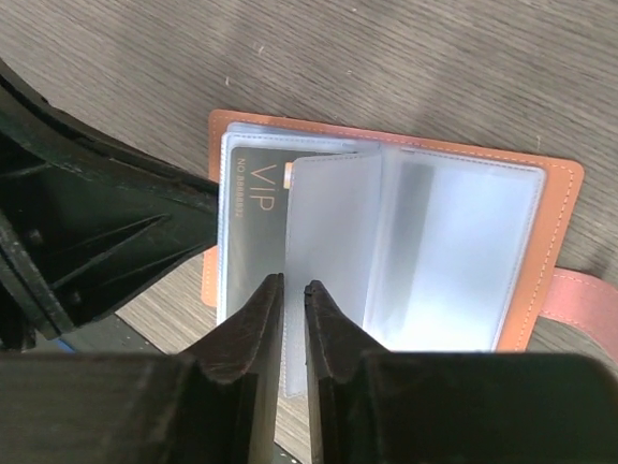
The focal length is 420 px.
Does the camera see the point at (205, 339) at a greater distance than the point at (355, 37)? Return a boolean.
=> false
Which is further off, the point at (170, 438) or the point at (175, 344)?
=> point at (175, 344)
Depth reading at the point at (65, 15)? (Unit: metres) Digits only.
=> 0.227
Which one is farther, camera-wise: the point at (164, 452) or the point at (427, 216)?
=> point at (427, 216)
